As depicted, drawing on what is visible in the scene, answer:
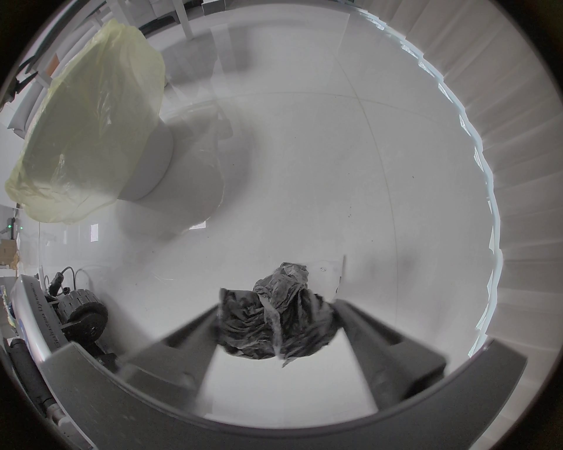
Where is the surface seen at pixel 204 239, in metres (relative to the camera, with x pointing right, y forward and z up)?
(-0.128, 0.235, -0.023)

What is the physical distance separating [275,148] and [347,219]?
0.585 feet

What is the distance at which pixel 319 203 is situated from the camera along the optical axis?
9.84 inches

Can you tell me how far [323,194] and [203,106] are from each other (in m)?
0.319

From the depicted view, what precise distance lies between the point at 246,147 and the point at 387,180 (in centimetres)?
28.3

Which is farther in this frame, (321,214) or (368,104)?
(368,104)

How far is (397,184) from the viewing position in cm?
26.2

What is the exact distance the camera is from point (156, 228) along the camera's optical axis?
0.232 metres

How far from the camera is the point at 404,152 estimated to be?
10.68 inches

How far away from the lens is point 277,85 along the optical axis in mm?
271

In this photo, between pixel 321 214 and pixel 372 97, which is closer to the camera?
pixel 321 214

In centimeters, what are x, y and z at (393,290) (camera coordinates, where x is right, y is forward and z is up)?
(21.9, 24.4, -12.6)

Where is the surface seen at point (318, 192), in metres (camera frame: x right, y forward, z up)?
(0.062, 0.252, 0.057)

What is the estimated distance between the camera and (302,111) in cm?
26.6

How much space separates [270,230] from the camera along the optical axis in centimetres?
24.2

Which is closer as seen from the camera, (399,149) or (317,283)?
(317,283)

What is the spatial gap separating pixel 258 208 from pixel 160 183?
20.3 centimetres

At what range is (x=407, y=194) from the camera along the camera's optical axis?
0.859ft

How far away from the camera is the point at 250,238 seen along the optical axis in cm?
23.9

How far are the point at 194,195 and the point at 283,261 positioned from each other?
19.0 cm

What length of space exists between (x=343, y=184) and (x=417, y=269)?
24.7 cm
